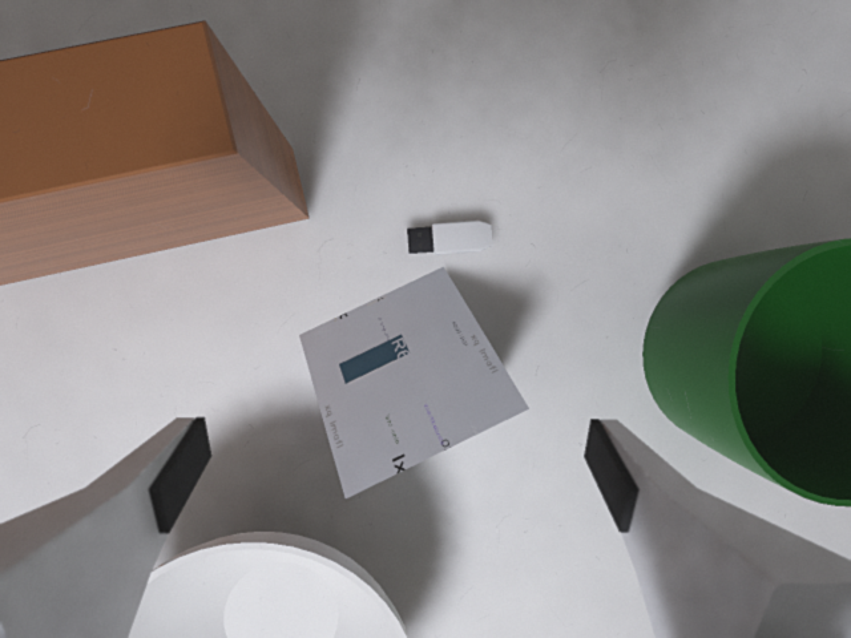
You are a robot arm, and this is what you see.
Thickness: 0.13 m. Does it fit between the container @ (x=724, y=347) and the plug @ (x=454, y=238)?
no
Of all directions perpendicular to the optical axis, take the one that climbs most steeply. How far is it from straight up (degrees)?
85°
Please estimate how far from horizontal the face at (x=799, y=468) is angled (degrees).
88°
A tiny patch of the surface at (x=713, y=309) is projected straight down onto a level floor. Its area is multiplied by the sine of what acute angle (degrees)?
1°
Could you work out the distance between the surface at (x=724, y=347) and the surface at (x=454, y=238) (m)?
0.12 m
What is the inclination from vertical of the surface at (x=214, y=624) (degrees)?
47°
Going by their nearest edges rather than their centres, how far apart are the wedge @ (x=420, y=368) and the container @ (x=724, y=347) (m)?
0.07 m
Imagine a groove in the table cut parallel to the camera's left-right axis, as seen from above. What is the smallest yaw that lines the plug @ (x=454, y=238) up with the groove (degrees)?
4°
